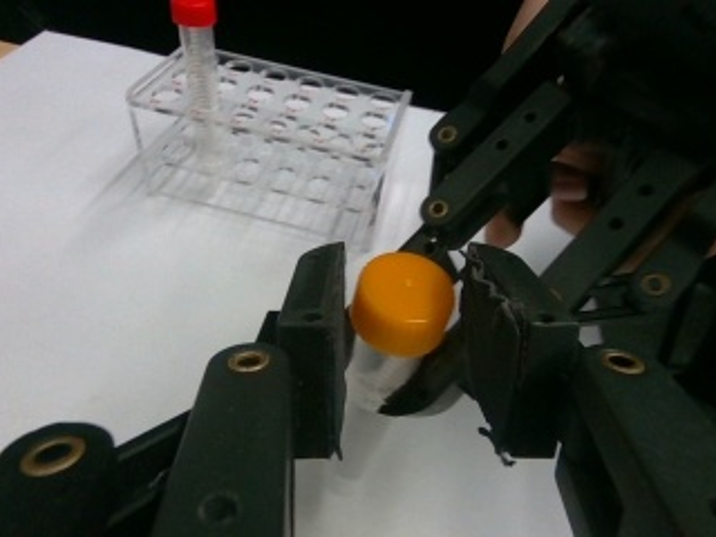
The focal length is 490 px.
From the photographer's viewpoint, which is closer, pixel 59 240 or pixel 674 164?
pixel 674 164

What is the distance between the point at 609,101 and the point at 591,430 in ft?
0.30

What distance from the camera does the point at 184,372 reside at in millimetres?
242

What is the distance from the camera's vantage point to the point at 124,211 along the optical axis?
1.026 feet

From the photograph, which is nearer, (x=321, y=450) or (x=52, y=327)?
(x=321, y=450)

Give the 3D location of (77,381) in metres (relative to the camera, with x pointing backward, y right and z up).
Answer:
(-0.232, -0.134, -0.054)

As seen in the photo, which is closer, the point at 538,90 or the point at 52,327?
the point at 538,90

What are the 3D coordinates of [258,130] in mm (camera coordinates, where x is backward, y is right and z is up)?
(-276, -56, 78)

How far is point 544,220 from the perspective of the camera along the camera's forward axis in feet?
1.17

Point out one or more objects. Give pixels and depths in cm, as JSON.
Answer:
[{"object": "orange cap", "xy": [401, 303], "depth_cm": 9.5}]

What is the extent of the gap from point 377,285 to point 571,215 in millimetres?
110

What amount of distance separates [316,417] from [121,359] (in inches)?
7.89

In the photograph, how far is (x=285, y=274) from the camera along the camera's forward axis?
11.52 inches

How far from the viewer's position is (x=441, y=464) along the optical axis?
0.23 metres

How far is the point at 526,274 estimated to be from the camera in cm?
8.8

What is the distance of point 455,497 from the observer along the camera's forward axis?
0.22 metres

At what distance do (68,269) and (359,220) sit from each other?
0.18 m

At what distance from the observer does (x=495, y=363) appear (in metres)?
0.08
